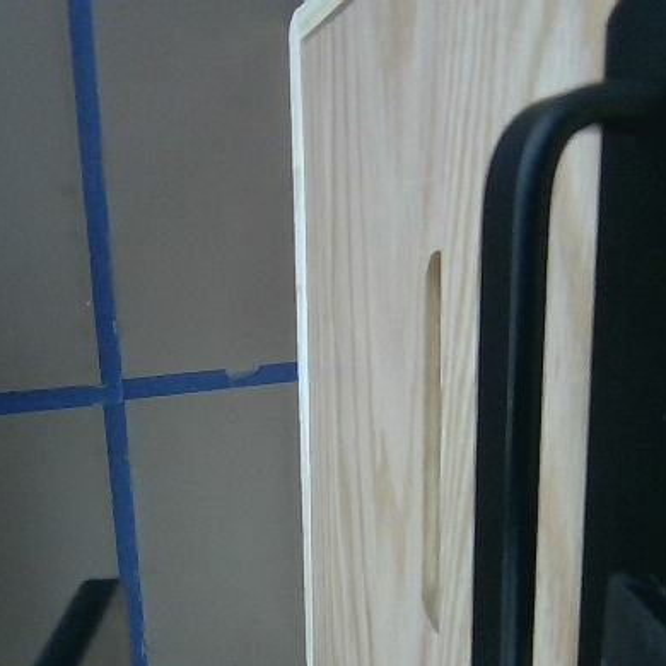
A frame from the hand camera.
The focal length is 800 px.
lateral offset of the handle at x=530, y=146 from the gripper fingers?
Right 0.026 m.

